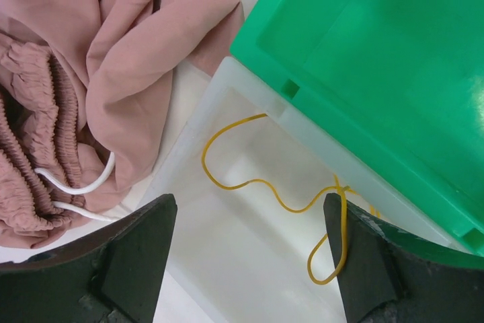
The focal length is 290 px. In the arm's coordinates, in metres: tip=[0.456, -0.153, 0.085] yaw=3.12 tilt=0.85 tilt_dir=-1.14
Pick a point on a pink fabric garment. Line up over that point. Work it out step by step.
Pink fabric garment: at (119, 45)
Spot straight below the gripper: (292, 176)
Gap right in the picture ≈ -0.094 m
Gap up in the picture ≈ 0.086 m
Picture right, in the arm's axes = (cos(yaw), sin(yaw)) = (cos(3.12), sin(3.12)) = (-1.000, 0.022)
Picture up, in the arm's axes = (-sin(yaw), cos(yaw)) = (-0.022, -1.000)
Move = gap right × picture right + gap up × picture up = -0.094 × (-1.000, 0.022) + 0.086 × (-0.022, -1.000) = (0.092, -0.088) m
New position = tip + move = (0.456, -0.153) + (0.092, -0.088) = (0.548, -0.241) m
Distance to move = √(0.092² + (-0.088)²) = 0.127 m
Already lined up (within 0.02 m)? 0.127 ≥ 0.02, so no
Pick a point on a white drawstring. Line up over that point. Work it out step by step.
White drawstring: at (85, 190)
Spot straight below the gripper: (292, 176)
Gap right in the picture ≈ -0.152 m
Gap up in the picture ≈ -0.014 m
Picture right, in the arm's axes = (cos(yaw), sin(yaw)) = (cos(3.12), sin(3.12)) = (-1.000, 0.022)
Picture up, in the arm's axes = (-sin(yaw), cos(yaw)) = (-0.022, -1.000)
Move = gap right × picture right + gap up × picture up = -0.152 × (-1.000, 0.022) + (-0.014) × (-0.022, -1.000) = (0.152, 0.011) m
New position = tip + move = (0.456, -0.153) + (0.152, 0.011) = (0.608, -0.142) m
Distance to move = √(0.152² + 0.011²) = 0.152 m
Already lined up (within 0.02 m)? 0.152 ≥ 0.02, so no
